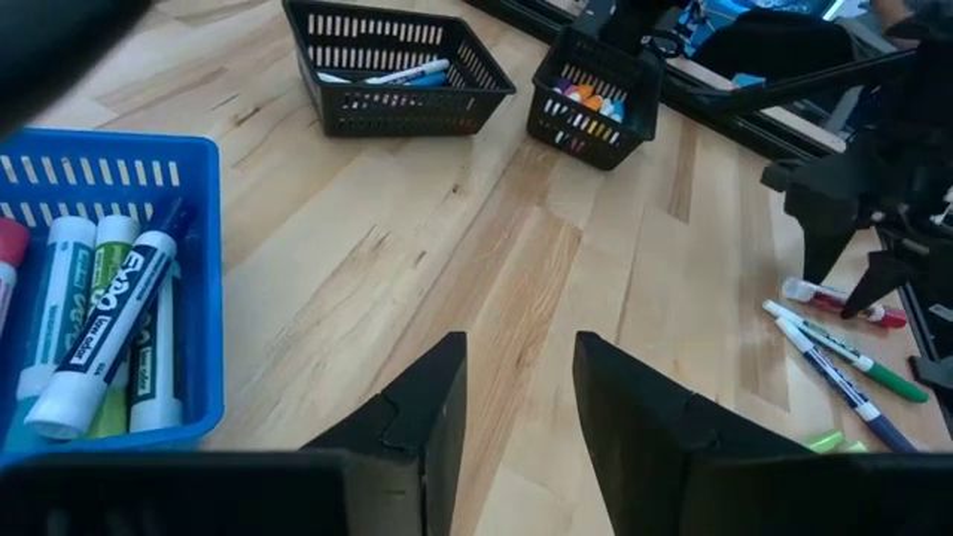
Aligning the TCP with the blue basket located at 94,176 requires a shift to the left.
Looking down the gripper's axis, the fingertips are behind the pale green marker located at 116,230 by 0.133 m.
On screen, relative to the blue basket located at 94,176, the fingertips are lower.
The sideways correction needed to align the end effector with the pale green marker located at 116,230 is 0.191 m left.
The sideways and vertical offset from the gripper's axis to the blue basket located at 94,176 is 0.197 m left and 0.020 m up.
